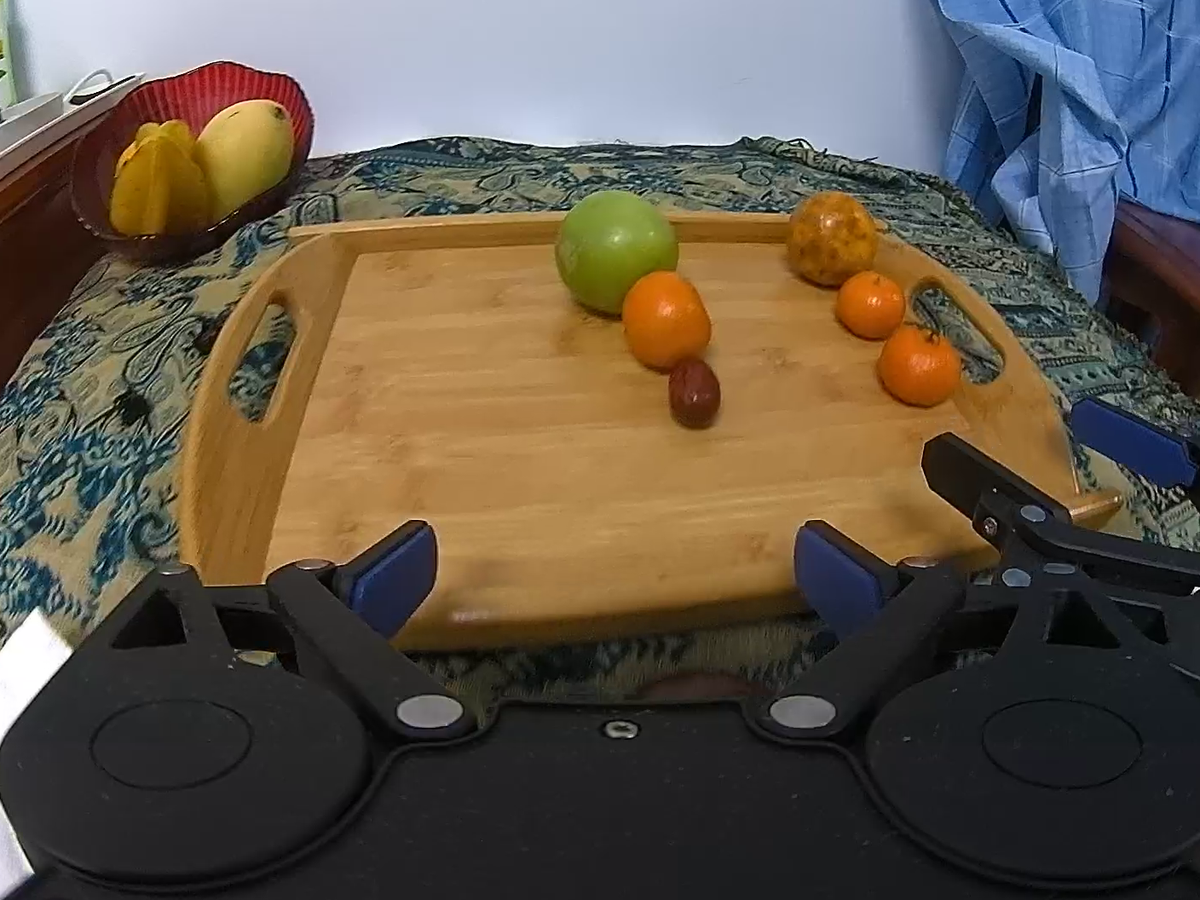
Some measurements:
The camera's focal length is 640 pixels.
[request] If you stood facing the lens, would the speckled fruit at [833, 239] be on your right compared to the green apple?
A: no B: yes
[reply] A
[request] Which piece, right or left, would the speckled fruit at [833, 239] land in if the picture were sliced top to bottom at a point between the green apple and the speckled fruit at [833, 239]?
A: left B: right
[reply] B
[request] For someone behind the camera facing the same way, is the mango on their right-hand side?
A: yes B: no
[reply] B
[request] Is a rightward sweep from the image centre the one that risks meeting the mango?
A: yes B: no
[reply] B
